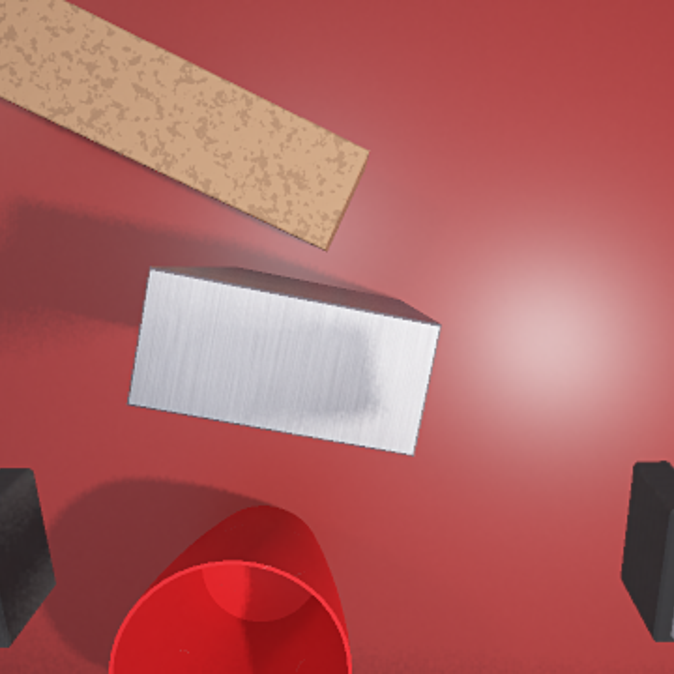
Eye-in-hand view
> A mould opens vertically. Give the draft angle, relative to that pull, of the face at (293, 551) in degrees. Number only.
7
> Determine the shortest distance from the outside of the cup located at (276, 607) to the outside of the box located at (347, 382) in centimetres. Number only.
6.7
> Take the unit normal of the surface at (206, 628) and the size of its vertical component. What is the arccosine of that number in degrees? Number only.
78
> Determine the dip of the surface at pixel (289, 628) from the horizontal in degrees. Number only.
77
